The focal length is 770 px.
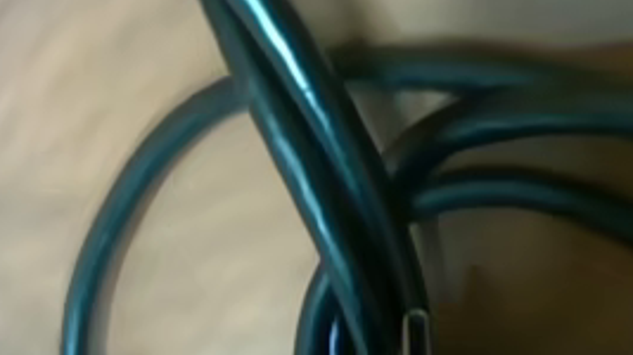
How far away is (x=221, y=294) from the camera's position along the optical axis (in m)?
0.110

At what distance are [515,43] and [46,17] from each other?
0.222ft

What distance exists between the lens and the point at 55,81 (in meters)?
0.114

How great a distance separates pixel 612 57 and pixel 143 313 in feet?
0.266

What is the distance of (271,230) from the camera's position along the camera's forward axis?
3.99 inches

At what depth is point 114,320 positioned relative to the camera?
126 millimetres

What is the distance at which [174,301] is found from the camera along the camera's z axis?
0.116 m

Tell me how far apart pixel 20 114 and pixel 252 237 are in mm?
44

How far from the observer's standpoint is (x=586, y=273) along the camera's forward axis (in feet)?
0.310

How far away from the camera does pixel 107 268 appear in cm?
12.1

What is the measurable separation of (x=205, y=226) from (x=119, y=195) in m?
0.014

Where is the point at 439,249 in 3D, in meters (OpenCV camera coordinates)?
(0.015, 0.009, 0.092)

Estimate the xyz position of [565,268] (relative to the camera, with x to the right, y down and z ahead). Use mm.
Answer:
(32, 12, 95)

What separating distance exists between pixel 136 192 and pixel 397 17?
0.159 feet

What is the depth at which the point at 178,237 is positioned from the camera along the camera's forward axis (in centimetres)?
11.0

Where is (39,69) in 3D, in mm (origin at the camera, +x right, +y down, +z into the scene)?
(-39, -15, 115)

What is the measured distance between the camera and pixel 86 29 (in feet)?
0.349
